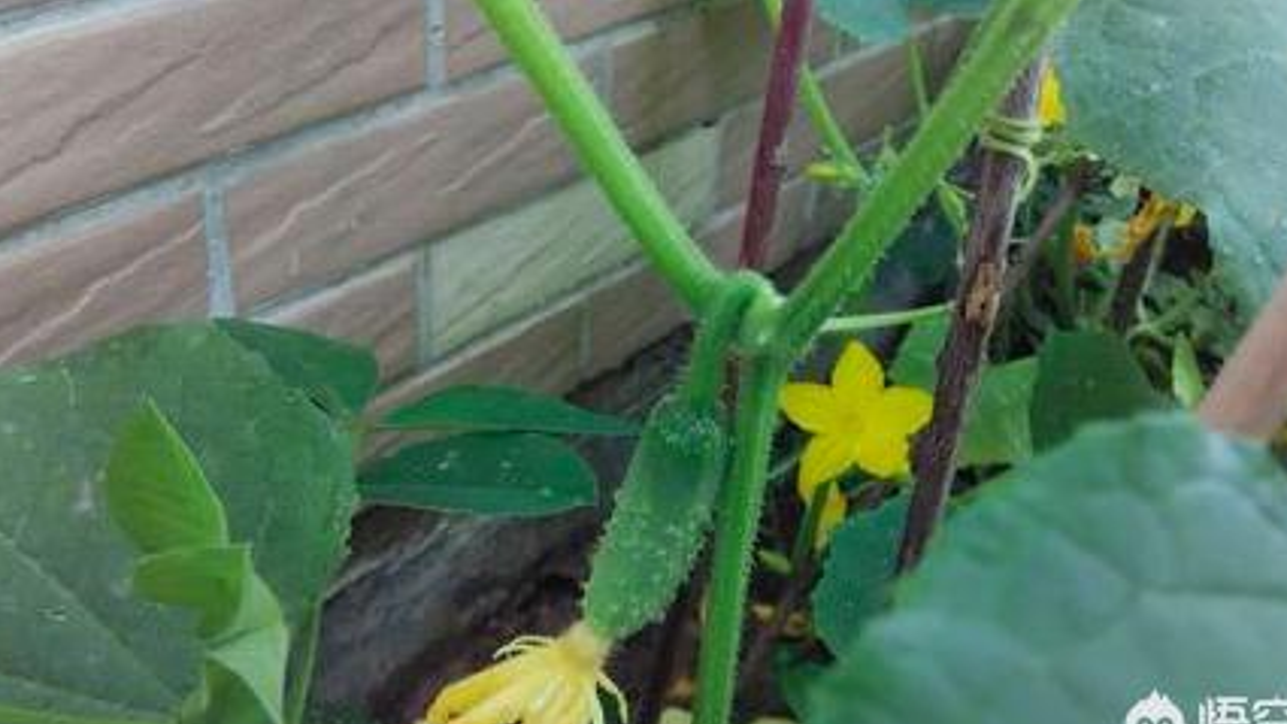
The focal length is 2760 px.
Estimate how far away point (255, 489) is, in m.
0.74
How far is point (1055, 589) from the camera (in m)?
0.53
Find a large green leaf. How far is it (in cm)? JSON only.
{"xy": [1112, 622], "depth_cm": 53.4}
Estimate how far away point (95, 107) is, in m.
0.91
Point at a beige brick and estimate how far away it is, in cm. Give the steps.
Pixel: (392, 189)
Endpoints: (231, 252), (555, 125)
Apparent size = √((555 − 231)² + (252 − 125)²) = 348 px
True size ≈ 13.2 cm
Distance = focal length × true size / apparent size = 2760 × 13.2 / 348 = 104.7 cm
